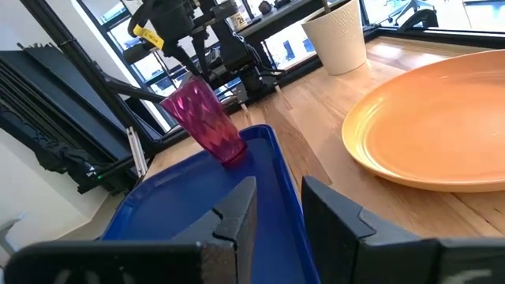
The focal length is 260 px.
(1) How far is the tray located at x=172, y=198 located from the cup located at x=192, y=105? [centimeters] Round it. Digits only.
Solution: 20
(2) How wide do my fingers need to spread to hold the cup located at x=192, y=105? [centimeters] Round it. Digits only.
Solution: 7
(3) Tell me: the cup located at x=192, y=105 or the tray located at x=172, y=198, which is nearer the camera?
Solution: cup
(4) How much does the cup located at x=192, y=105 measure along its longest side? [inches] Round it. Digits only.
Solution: 7
